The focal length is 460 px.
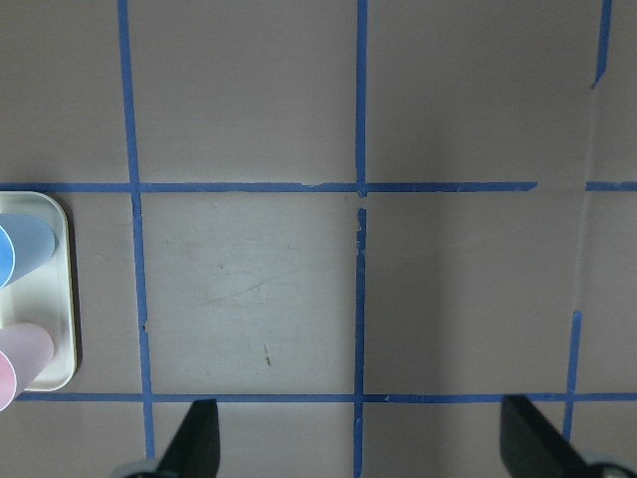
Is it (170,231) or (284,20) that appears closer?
(284,20)

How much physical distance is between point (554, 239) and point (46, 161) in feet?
1.81

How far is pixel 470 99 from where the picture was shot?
1.567 feet

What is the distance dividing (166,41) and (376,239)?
29.8 cm

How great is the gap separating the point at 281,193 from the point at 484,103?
231 mm

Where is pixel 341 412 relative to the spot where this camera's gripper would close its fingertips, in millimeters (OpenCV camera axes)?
(11, 140, 370)

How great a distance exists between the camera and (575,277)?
50.7 cm

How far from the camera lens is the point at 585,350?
51.9cm

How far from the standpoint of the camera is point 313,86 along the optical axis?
47.5 cm

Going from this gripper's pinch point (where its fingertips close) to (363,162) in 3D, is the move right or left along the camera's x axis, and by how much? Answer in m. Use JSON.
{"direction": "right", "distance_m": 0.033}

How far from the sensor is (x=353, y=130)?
0.48 meters

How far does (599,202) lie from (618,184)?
27mm

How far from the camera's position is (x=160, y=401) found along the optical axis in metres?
0.53

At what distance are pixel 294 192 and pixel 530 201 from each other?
0.25 metres

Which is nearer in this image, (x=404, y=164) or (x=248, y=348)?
(x=404, y=164)

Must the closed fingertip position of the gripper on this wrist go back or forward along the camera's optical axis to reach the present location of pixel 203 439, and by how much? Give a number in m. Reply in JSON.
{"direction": "back", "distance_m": 0.033}

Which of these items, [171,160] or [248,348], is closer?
[171,160]

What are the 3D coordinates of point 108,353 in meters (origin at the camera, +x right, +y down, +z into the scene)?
(-0.239, 0.126, 0.519)

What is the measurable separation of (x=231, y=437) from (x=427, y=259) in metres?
0.30

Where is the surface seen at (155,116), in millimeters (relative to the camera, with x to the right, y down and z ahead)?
(-172, -130, 480)

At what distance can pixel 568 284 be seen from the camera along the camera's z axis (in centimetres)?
50.8

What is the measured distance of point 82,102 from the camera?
0.48 m

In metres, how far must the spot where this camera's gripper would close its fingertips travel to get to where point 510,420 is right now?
0.05

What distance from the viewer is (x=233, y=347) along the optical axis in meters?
0.52

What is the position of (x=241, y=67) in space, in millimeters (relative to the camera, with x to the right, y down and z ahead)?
(-82, -178, 472)
